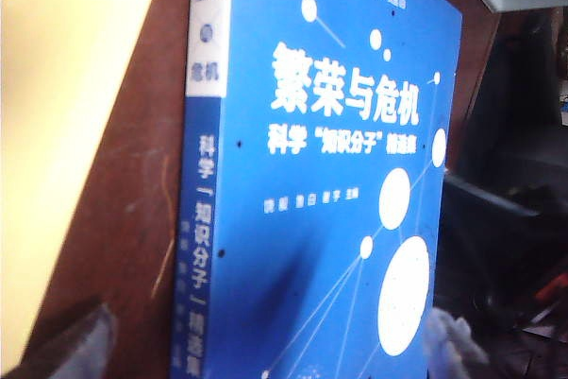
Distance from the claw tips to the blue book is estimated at 8.2cm.
